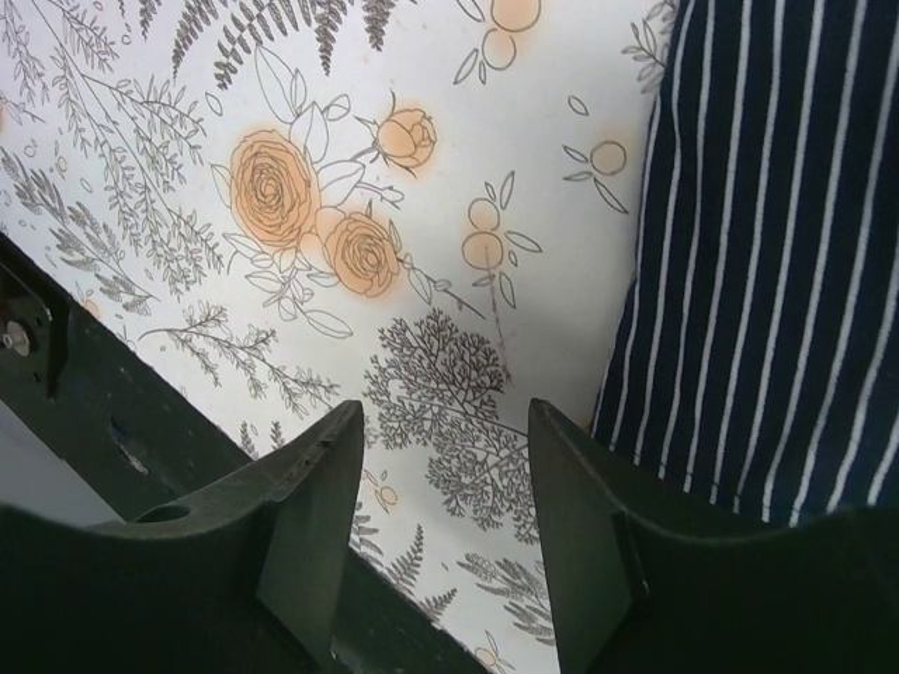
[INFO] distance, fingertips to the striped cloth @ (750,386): 75 millimetres
